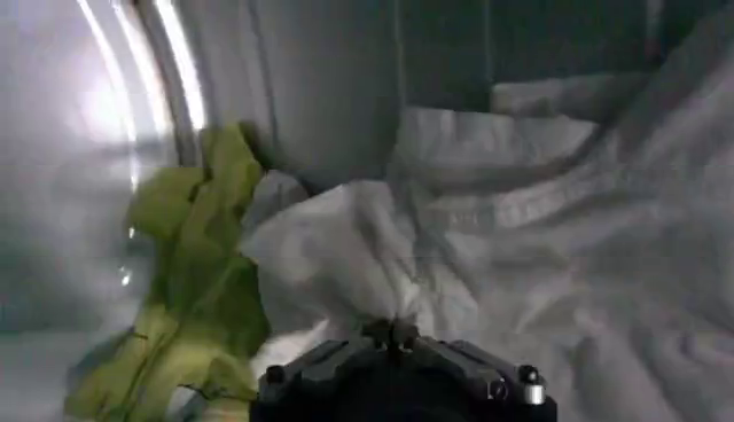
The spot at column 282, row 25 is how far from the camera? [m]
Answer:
Approximately 0.208 metres.
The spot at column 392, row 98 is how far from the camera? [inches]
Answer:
Approximately 7.8 inches.
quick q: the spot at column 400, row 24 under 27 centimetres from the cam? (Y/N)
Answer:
Y.
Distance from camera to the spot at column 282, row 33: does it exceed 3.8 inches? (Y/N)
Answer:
Y.
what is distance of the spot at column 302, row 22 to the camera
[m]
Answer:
Approximately 0.202 metres.
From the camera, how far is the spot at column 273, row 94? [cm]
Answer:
Approximately 22.9 centimetres.
